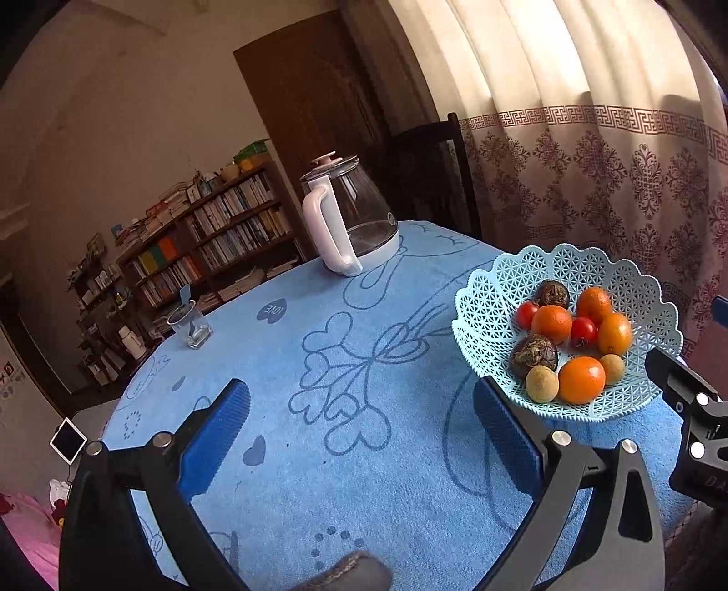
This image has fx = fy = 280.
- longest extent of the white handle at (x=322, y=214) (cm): 16.1
